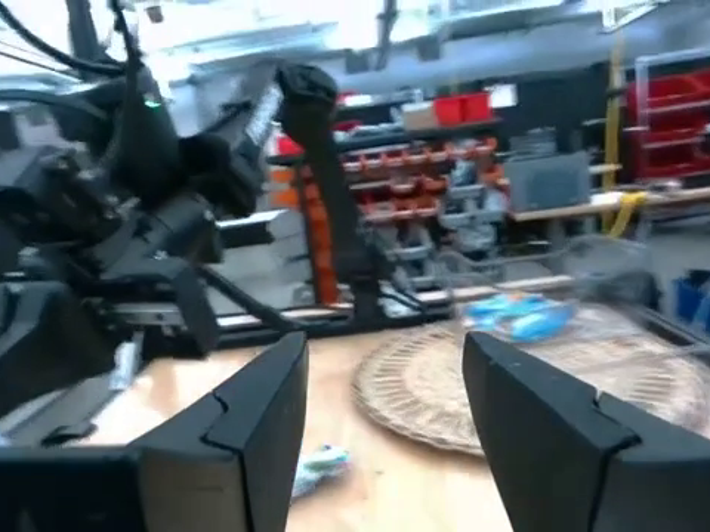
Input: So how far is the point at (576, 42) from the point at (358, 392)? Report lengths in centimetres. Digits only.
Output: 517.6
Input: Say which is more distant from the camera: the point at (576, 42) or the point at (598, 268).
Output: point at (576, 42)
Input: Which one is closer up, the point at (287, 152) or the point at (413, 232)?
Output: point at (413, 232)
Input: Looking at this photo, what's the depth of the point at (611, 321)? Report lengths in centimetres. Digits only.
Output: 66.3
